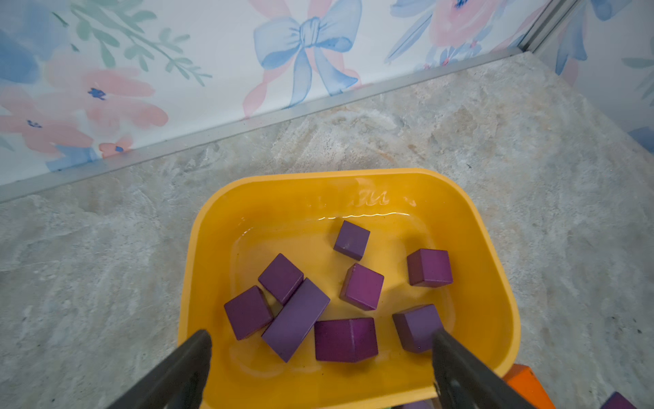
Q: 10 centimeters: is pixel (535, 295) farther than that from the camera?
1) No
2) Yes
A: 2
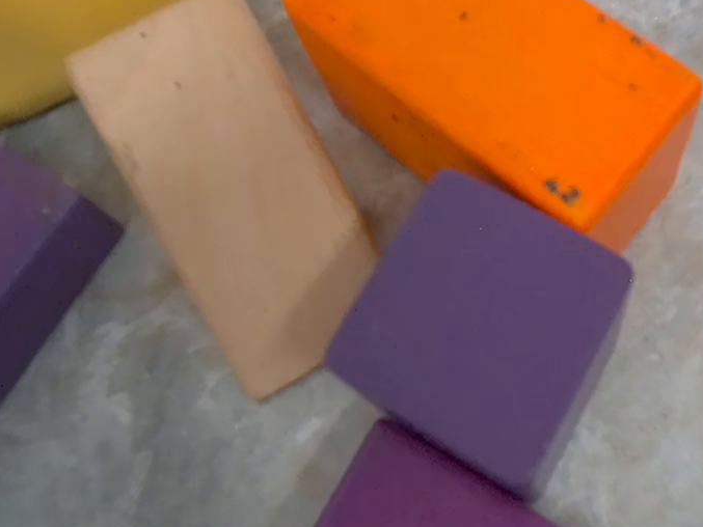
Q: 5 centimeters: is pixel (348, 272) farther than that from the camera?
1) No
2) Yes
A: 2
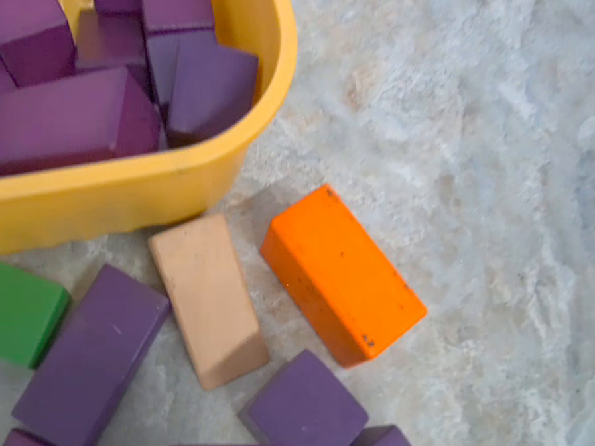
Q: 30 centimeters: is pixel (239, 354) farther than that from the camera?
1) Yes
2) No
A: 2
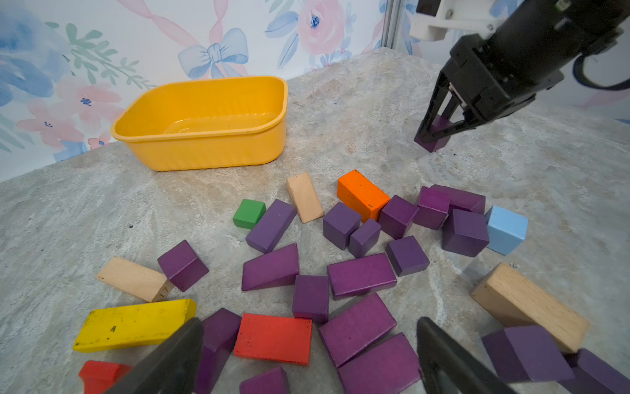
Q: 60 centimeters: is the green cube at pixel (249, 213) farther than that from the camera?
1) Yes
2) No
A: 2
